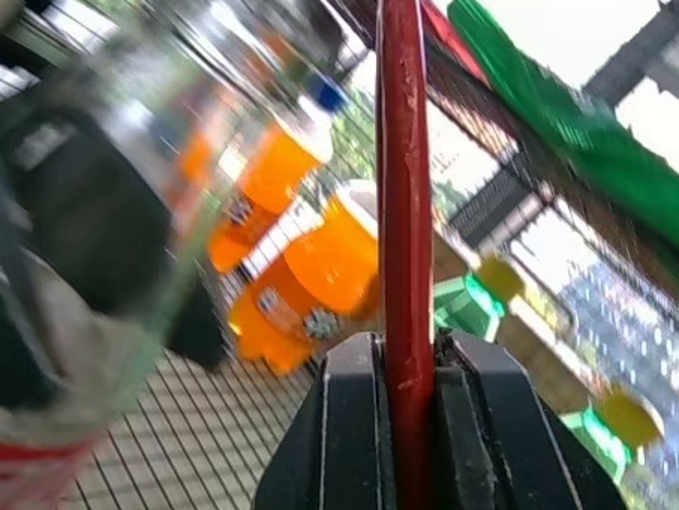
Looking through the camera, the point at (402,63) is about 85 millimetres away.
Relative to the camera, the point at (570,471) sits at a depth of 62 millimetres.
From the look of it, the point at (417,104) is 83 millimetres from the camera.
From the look of it, the point at (513,428) is 66 millimetres from the camera.
